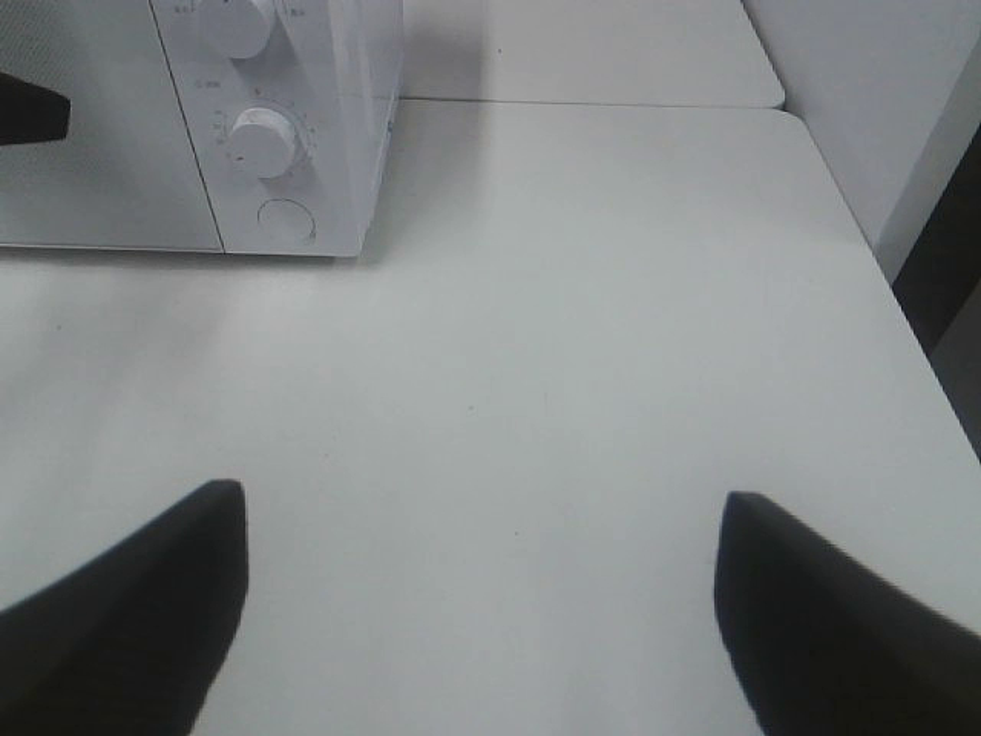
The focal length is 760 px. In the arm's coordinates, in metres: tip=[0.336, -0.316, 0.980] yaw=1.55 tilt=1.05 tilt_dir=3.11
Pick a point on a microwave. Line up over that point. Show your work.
Microwave: pixel (307, 200)
Where the gripper would land: below the picture
Offset right in the picture: about -0.103 m
Offset up in the picture: about 0.326 m
Picture right, in the arm's axes = (cos(yaw), sin(yaw)) = (cos(1.55), sin(1.55)) = (0.021, 1.000)
Picture up, in the arm's axes = (-sin(yaw), cos(yaw)) = (-1.000, 0.021)
Move = offset right * picture right + offset up * picture up = -0.103 * (0.021, 1.000) + 0.326 * (-1.000, 0.021) = (-0.328, -0.096) m
New position = tip + move = (0.336, -0.316) + (-0.328, -0.096) = (0.008, -0.412) m
Length of the move = sqrt((-0.328)^2 + (-0.096)^2) = 0.342 m
Lined up already (within 0.02 m)? 0.342 >= 0.02, so no
